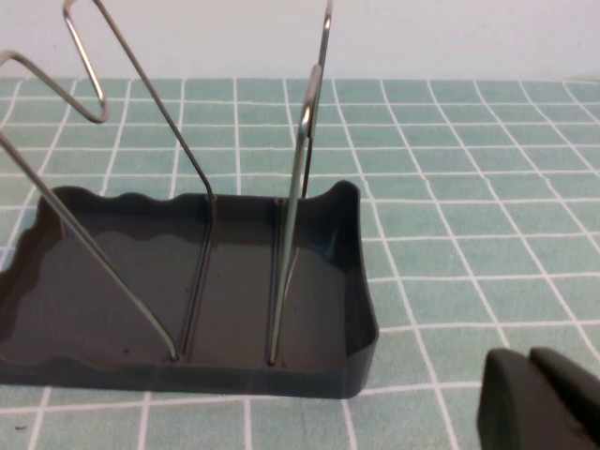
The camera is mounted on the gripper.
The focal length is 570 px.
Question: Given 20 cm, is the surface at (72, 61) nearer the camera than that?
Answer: no

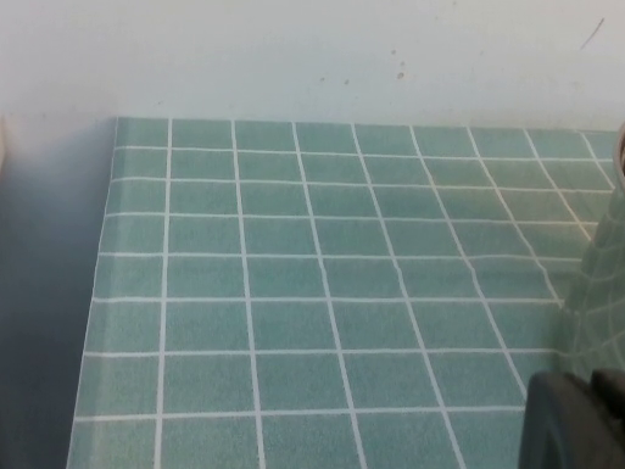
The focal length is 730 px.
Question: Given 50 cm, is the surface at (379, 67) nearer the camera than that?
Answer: no

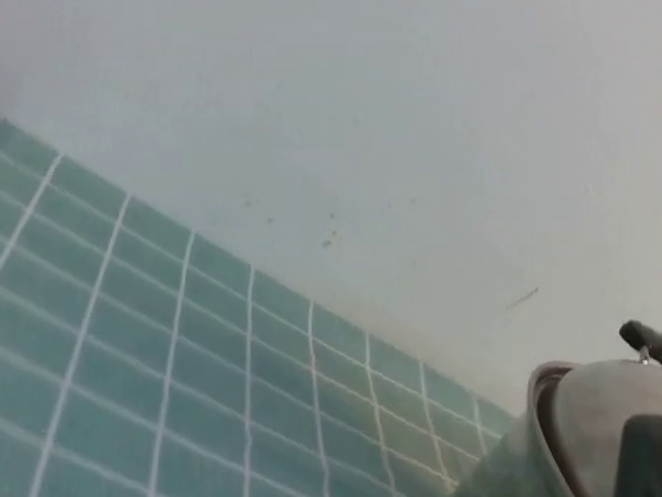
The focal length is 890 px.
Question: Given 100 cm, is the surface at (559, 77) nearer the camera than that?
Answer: yes

